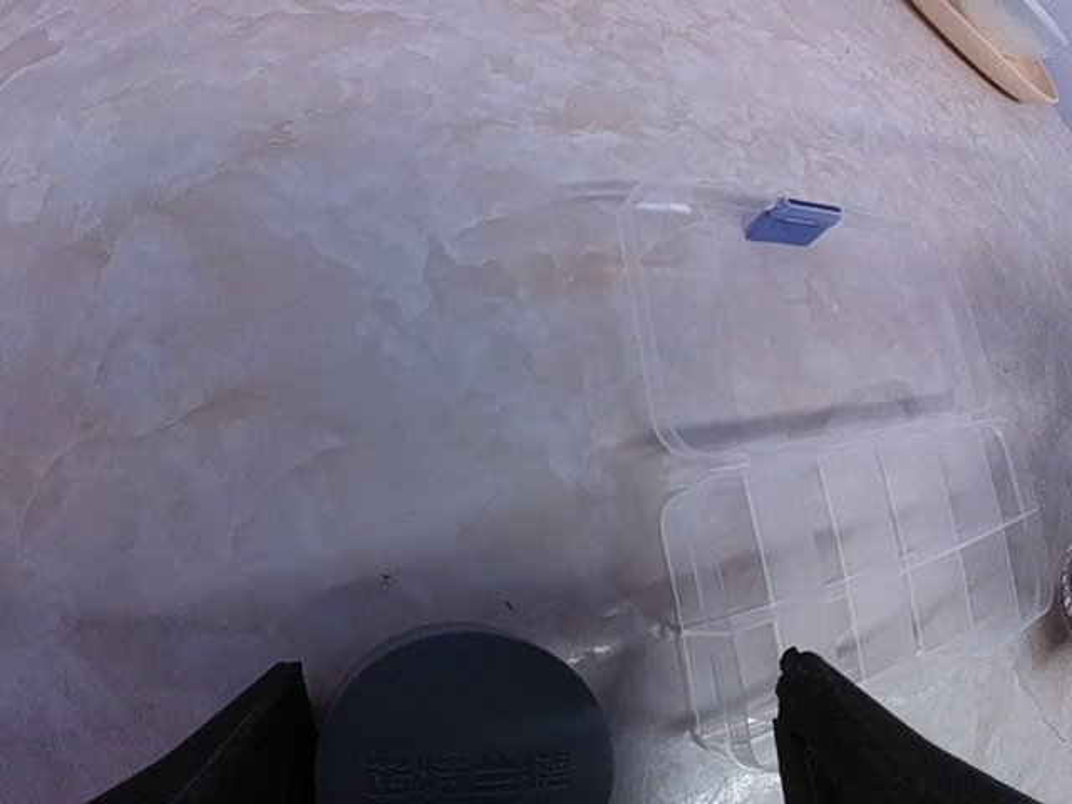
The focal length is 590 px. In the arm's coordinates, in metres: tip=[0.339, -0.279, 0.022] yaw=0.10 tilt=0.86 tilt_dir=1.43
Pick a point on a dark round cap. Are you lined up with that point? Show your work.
Dark round cap: at (453, 712)
Spot straight below the gripper: (544, 695)
Gap right in the picture ≈ -0.016 m
Gap up in the picture ≈ -0.002 m
Picture right, in the arm's axes = (cos(yaw), sin(yaw)) = (cos(0.10), sin(0.10)) = (0.995, 0.100)
Picture up, in the arm's axes = (-sin(yaw), cos(yaw)) = (-0.100, 0.995)
Move = gap right × picture right + gap up × picture up = -0.016 × (0.995, 0.100) + (-0.002) × (-0.100, 0.995) = (-0.016, -0.004) m
Goal = tip + move = (0.339, -0.279) + (-0.016, -0.004) = (0.323, -0.283) m
Distance to move = √((-0.016)² + (-0.004)²) = 0.016 m
Lined up (within 0.02 m)? 0.016 < 0.02, so yes
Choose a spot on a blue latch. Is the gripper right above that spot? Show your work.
Blue latch: at (794, 221)
Spot straight below the gripper: (544, 695)
Gap right in the picture ≈ 0.077 m
Gap up in the picture ≈ 0.116 m
Picture right, in the arm's axes = (cos(yaw), sin(yaw)) = (cos(0.10), sin(0.10)) = (0.995, 0.100)
Picture up, in the arm's axes = (-sin(yaw), cos(yaw)) = (-0.100, 0.995)
Move = gap right × picture right + gap up × picture up = 0.077 × (0.995, 0.100) + 0.116 × (-0.100, 0.995) = (0.065, 0.123) m
Goal = tip + move = (0.339, -0.279) + (0.065, 0.123) = (0.404, -0.156) m
Distance to move = √(0.065² + 0.123²) = 0.139 m
Lined up (within 0.02 m)? 0.139 ≥ 0.02, so no
